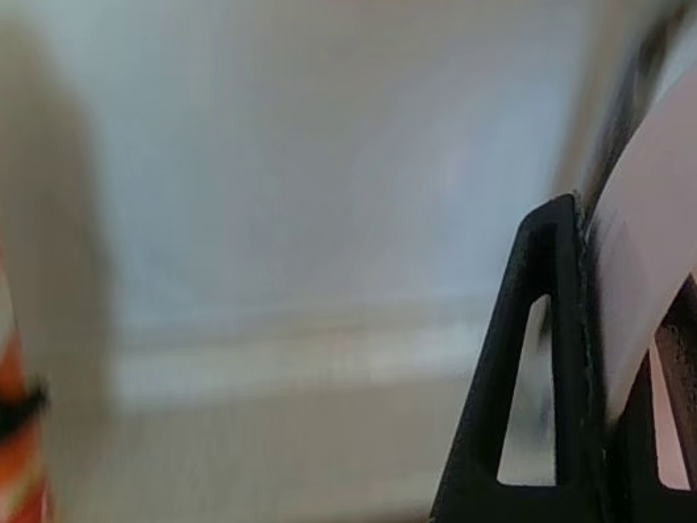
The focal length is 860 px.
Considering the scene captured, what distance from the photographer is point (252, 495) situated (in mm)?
481

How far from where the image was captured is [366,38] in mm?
466

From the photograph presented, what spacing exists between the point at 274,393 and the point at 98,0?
0.245 meters

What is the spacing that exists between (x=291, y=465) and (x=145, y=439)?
0.276ft

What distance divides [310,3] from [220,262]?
165 mm

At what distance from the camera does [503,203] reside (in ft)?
1.791

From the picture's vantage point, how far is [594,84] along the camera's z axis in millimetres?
509

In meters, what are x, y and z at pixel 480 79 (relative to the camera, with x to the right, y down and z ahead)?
(0.077, -0.106, 0.493)

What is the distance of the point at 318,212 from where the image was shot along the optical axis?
0.524 metres

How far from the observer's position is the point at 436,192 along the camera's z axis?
1.746 feet

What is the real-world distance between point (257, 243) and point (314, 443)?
12.3 centimetres

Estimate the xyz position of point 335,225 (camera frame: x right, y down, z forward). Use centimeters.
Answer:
(-0.6, -2.2, 53.1)

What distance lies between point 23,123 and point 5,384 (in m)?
0.149

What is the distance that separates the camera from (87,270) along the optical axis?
515 millimetres

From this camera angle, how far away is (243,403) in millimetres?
535

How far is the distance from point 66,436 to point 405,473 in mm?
189

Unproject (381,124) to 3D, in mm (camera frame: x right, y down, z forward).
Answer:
(21, -79, 499)

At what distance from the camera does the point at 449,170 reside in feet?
1.724
